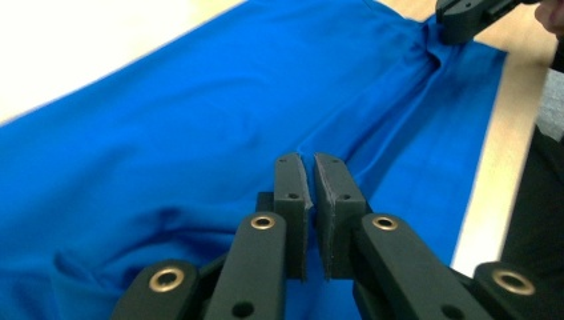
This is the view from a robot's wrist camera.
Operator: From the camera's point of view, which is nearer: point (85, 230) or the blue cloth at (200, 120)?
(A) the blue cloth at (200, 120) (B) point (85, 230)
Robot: B
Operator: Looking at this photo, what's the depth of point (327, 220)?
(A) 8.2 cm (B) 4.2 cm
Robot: A
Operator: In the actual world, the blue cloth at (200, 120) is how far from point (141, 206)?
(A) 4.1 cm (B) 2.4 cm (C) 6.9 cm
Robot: C
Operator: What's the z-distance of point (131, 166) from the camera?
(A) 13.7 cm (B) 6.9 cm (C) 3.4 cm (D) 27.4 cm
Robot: A
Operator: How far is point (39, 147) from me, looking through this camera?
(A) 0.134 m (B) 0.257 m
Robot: A
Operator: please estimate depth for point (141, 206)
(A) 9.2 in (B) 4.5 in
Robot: B
